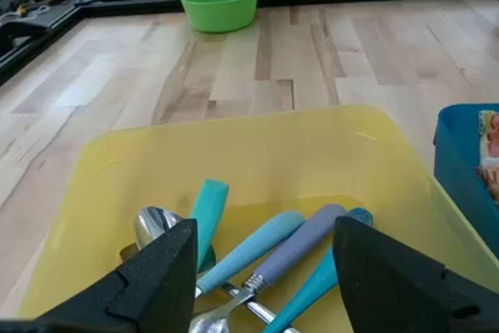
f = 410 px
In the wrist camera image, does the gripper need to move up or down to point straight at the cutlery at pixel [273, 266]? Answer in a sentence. Pointing the TCP at the cutlery at pixel [273, 266] means moving it in the image down.
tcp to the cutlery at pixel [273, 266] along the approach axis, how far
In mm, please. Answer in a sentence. For the fingertips to be even with the cutlery at pixel [273, 266], the arm must advance 96 mm.
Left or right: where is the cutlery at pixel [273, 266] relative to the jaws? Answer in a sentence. To line up with the cutlery at pixel [273, 266], the gripper must shift right.
